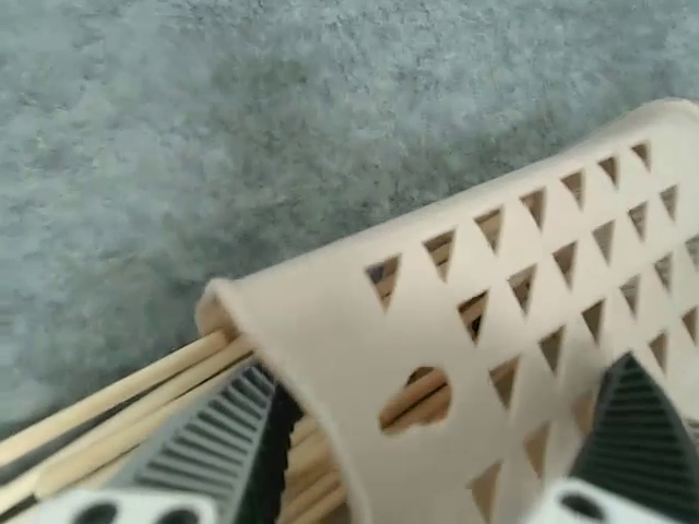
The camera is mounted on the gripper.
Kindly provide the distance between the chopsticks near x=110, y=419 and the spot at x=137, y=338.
Approximately 2.5 centimetres.
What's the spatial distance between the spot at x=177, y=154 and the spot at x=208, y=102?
Approximately 2.5 centimetres.
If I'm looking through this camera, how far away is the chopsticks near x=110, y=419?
Approximately 14.9 centimetres.
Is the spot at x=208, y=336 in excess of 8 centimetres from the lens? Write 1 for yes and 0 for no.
1
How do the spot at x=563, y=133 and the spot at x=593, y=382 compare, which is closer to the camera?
The spot at x=593, y=382.
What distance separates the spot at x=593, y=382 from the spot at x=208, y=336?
Approximately 11.5 centimetres.
